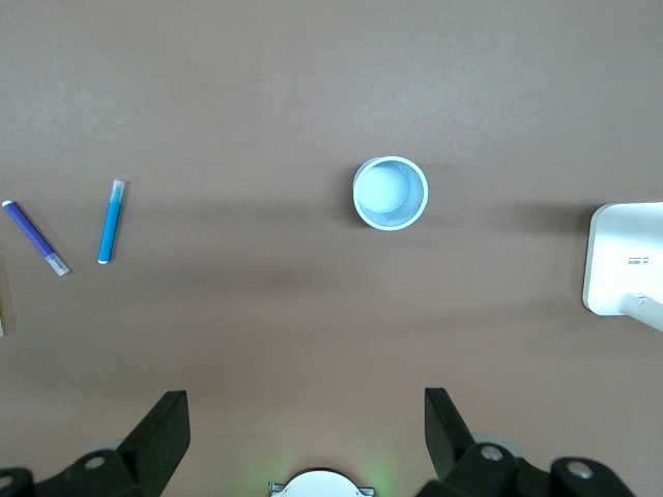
i need the depth for the pale blue cup
Answer in cm. Answer in JSON.
=> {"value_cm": 57}
wrist view, fingers at the pale blue cup, up or down? Answer in JSON.
=> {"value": "up"}
Sideways adjustment for the pale blue cup in cm? Answer in JSON. Use signs: + is left.
=> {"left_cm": -10}
